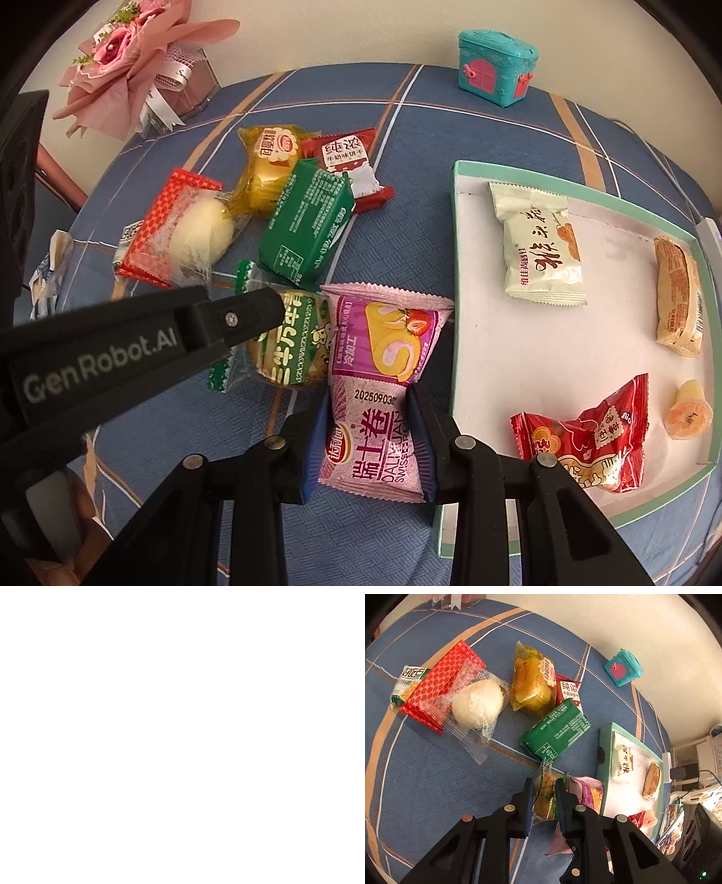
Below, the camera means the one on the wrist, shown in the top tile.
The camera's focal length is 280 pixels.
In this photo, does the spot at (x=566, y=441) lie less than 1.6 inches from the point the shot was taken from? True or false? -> False
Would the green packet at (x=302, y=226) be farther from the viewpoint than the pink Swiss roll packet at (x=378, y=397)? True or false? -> True
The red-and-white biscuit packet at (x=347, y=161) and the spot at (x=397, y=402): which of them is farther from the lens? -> The red-and-white biscuit packet at (x=347, y=161)
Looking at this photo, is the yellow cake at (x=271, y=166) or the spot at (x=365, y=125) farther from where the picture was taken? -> The spot at (x=365, y=125)
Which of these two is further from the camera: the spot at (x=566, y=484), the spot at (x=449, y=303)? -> The spot at (x=449, y=303)
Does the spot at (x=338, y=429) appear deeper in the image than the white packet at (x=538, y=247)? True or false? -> False
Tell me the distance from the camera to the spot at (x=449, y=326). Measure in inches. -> 6.2 inches
